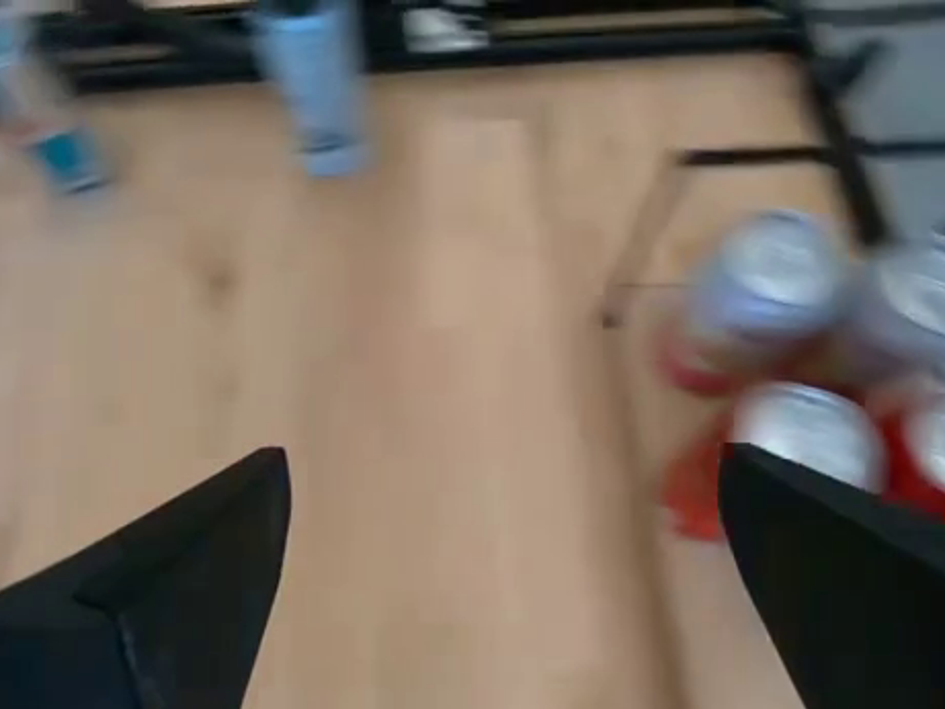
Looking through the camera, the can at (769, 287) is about 31.4 centimeters away.
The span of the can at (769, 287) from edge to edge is 6.2 centimeters.
